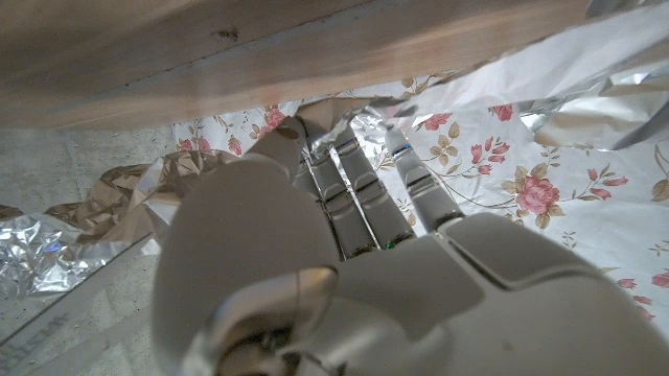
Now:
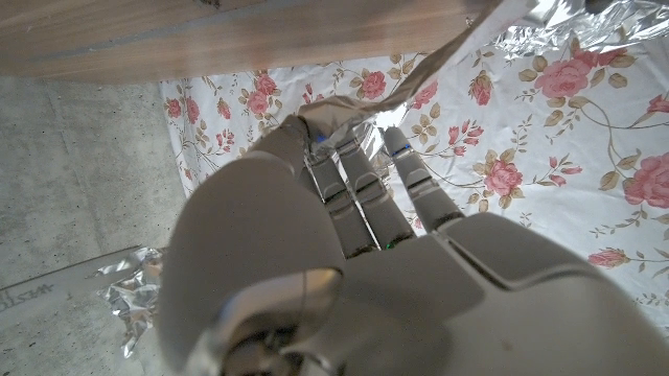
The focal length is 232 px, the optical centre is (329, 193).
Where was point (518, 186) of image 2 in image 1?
[556, 203]
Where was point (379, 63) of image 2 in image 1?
[391, 88]
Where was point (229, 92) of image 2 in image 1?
[240, 129]
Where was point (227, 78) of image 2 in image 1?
[238, 116]
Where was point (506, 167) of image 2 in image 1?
[539, 183]
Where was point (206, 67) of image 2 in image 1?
[218, 105]
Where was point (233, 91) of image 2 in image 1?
[244, 127]
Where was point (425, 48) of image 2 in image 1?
[438, 70]
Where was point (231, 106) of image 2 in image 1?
[242, 142]
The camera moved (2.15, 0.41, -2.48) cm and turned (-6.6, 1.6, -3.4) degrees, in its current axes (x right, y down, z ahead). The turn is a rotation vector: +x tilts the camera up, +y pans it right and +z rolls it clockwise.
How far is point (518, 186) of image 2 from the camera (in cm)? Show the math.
Match in image 1: (556, 203)
Lens distortion: small
With the camera's turn undone = (556, 203) rotated by (6.6, -1.6, 3.4) degrees = (543, 189)
Parallax in x = 543 - 518 = 25 px
Pixels from centre = 543 - 329 = 214 px
Depth = (focal length * move right - pixels from centre * move ahead) / parallax = (232 * 2.15 - 214 * (-2.48)) / 25 = (498.8 - (-530.72)) / 25 = 1029.52 / 25 = 41.2 cm
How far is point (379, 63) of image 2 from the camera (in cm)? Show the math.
Match in image 1: (391, 88)
Lens distortion: small, but non-square pixels can throw off triangulation
Estimated depth ~ 45.0 cm
